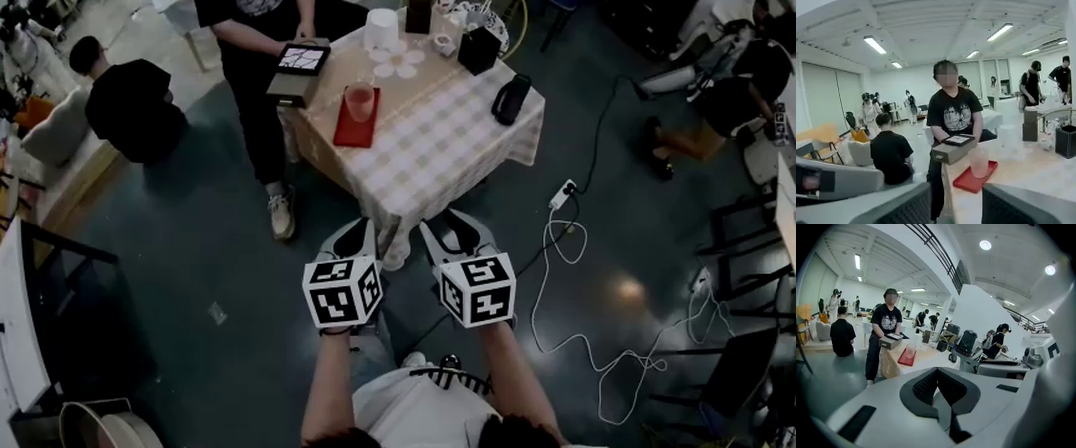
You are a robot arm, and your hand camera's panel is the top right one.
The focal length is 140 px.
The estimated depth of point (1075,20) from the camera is 1.50 metres.
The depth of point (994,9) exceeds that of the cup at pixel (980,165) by 1.91 metres.
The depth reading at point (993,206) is 0.09 metres.
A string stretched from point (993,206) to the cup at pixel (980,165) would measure 0.43 metres.
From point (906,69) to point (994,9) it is 3.72 metres.
